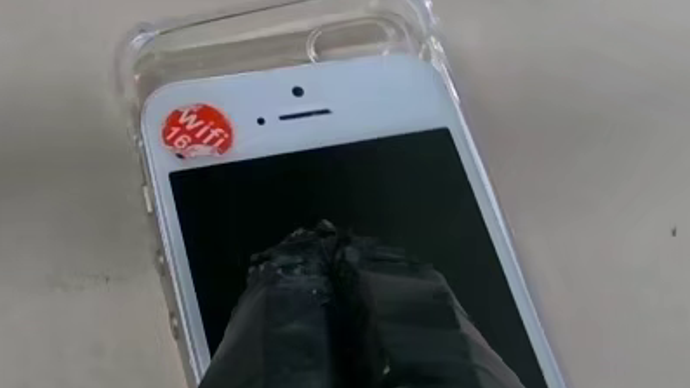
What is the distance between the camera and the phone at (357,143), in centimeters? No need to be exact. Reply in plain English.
The distance from the camera to the phone at (357,143) is 12 cm.
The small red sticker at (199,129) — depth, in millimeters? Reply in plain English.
The small red sticker at (199,129) appears at a camera distance of 120 mm.
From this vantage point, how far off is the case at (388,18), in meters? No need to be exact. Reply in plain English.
From where the picture was taken, the case at (388,18) is about 0.14 m away.
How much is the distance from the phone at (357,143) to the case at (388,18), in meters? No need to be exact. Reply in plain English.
The case at (388,18) lies at a distance from the phone at (357,143) of about 0.03 m.
